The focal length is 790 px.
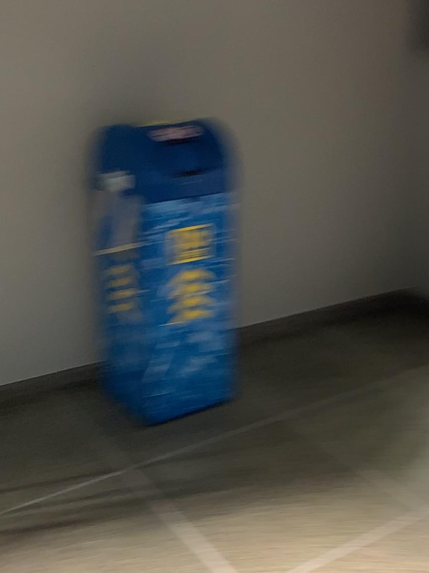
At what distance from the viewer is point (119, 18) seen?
2958mm

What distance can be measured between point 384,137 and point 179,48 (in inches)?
47.4

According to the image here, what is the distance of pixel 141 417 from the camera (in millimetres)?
2958

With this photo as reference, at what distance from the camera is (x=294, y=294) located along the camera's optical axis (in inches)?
150

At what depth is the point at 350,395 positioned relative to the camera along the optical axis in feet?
10.4

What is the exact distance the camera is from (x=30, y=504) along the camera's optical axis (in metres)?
2.49

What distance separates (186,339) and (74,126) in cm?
90

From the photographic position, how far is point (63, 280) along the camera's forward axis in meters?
3.15

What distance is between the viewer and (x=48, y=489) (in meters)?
2.56

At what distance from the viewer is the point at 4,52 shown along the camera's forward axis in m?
2.78

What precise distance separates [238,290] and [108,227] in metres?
0.88

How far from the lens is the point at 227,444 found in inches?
111

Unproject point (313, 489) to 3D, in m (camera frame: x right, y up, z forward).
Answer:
(0.32, -0.65, 2.55)

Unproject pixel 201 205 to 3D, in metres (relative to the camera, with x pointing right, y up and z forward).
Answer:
(-0.04, 0.28, 2.76)

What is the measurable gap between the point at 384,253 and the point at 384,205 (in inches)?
10.2

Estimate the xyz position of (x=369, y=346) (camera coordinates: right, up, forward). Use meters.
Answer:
(0.71, -0.28, 3.62)
